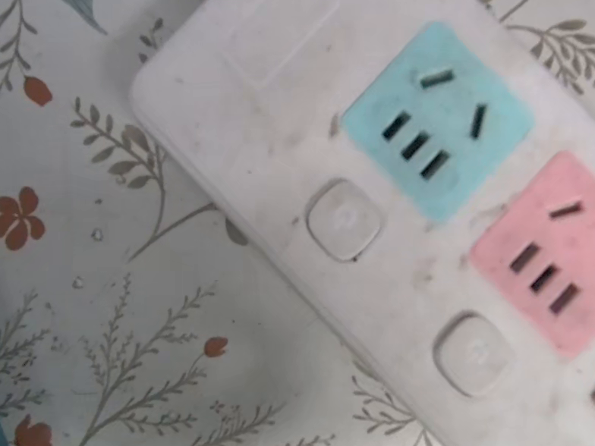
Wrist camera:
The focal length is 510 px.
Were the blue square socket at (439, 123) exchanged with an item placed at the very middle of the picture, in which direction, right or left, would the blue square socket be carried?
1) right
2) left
2

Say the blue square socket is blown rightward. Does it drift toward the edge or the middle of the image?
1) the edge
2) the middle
1

